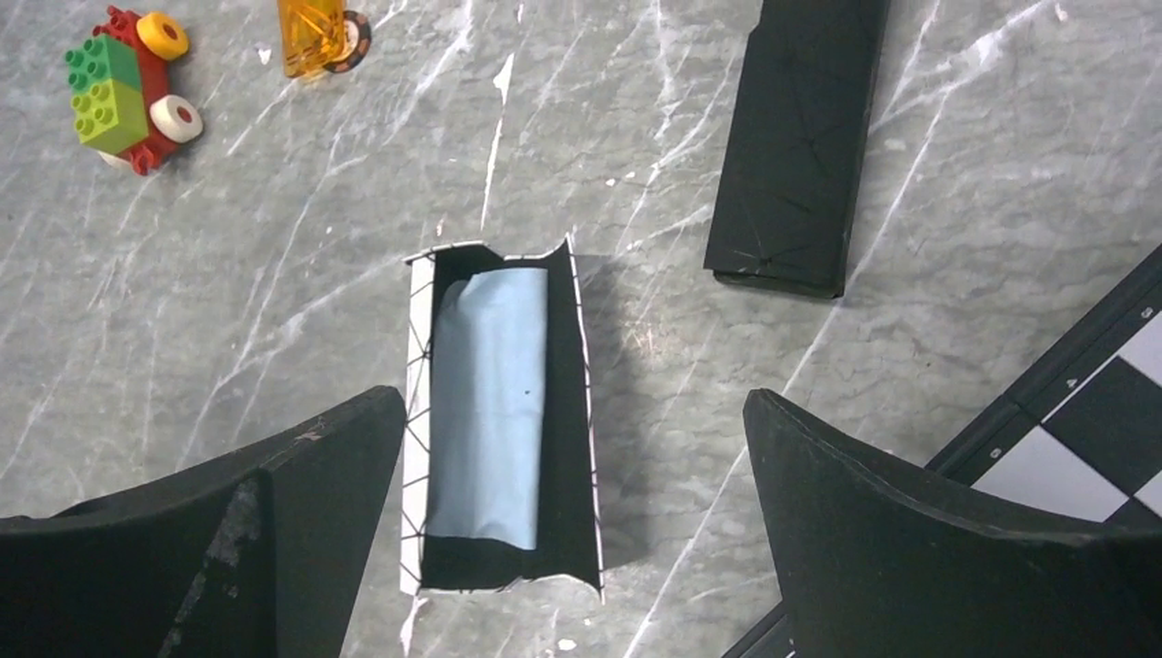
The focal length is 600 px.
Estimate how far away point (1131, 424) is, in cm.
21.2
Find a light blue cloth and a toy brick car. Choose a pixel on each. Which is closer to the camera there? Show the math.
Light blue cloth: pixel (489, 342), depth: about 30.6 cm
Toy brick car: pixel (134, 122), depth: about 36.1 cm
Compare the depths: 30.6 < 36.1
Closer to the camera: light blue cloth
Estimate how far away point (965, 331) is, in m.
0.249
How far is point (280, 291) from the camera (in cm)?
35.8
